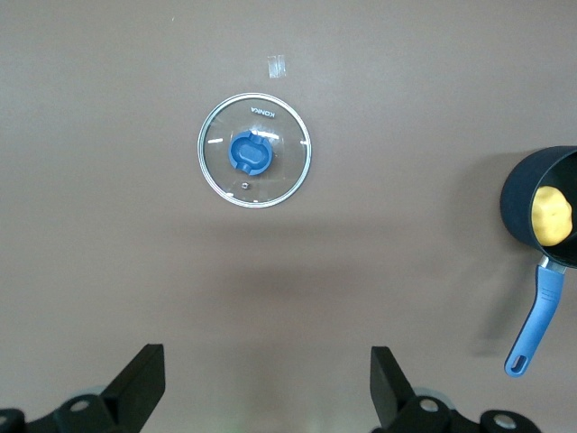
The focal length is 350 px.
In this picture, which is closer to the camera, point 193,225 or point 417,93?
point 417,93

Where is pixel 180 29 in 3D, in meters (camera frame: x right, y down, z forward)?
(-0.159, -0.274, 0.498)

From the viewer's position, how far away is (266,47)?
500mm

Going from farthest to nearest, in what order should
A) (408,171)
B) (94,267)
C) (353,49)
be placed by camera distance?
1. (94,267)
2. (408,171)
3. (353,49)

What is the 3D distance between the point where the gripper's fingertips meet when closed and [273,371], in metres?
0.489

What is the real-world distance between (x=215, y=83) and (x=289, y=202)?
20.8 cm

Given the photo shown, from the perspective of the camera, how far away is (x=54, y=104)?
524 mm

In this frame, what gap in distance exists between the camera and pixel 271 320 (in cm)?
58.9

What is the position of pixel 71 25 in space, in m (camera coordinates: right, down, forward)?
(-0.317, -0.281, 0.500)

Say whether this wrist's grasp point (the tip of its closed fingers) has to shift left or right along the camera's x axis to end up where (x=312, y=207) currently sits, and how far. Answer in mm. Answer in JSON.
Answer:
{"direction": "right", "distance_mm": 43}

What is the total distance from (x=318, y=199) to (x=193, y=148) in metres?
0.208

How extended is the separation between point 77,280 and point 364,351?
500 mm

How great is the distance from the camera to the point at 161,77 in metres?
0.512

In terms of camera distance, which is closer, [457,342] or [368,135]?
[368,135]

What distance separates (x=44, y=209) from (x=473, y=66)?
2.277ft

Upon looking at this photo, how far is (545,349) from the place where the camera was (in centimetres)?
58.8

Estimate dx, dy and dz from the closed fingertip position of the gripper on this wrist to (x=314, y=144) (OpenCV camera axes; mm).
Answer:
(45, -176, 363)

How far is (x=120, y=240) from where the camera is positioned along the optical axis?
0.566 meters

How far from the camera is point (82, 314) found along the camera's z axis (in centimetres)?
59.6

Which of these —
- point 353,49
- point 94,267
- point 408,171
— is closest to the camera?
point 353,49

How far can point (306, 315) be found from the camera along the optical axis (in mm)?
585

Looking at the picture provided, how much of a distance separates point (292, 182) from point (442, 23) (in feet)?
1.013

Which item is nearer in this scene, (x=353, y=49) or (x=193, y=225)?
(x=353, y=49)

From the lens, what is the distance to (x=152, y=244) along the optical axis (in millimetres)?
566

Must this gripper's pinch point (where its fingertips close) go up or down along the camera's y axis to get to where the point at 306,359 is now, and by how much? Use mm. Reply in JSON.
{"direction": "down", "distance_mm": 178}

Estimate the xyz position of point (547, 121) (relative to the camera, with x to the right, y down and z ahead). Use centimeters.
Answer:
(37.9, -14.7, 51.2)

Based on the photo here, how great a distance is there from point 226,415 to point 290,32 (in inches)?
25.46
